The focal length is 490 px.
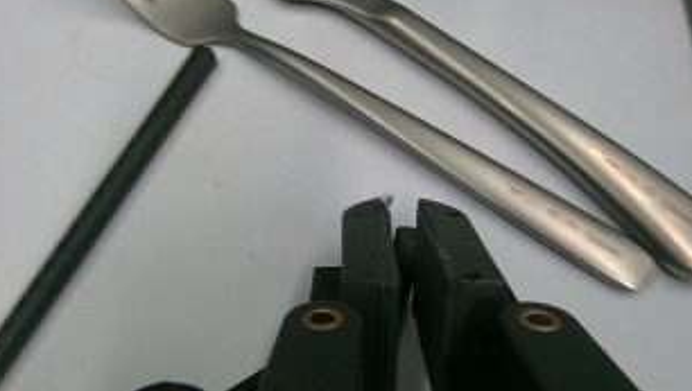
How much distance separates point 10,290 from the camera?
11.8 centimetres

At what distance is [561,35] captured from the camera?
150 millimetres

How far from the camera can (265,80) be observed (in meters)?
0.145

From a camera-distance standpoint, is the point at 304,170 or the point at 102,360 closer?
the point at 102,360

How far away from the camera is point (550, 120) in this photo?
129mm

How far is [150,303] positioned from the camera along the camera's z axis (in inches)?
4.55

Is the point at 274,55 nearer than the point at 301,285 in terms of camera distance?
No

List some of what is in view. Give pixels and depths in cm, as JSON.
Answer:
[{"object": "fork", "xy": [351, 96], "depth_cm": 13.7}]

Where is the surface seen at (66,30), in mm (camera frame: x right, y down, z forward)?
(-87, -52, 156)

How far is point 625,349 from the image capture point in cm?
10.7

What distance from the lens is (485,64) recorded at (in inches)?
5.43

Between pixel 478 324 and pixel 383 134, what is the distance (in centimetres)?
7.4

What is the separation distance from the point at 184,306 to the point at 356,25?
0.096 metres

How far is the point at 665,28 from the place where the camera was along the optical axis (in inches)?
5.93

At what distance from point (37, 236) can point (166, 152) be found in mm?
38

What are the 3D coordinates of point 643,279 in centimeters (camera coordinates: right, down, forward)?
(7.0, 2.0, 11.3)
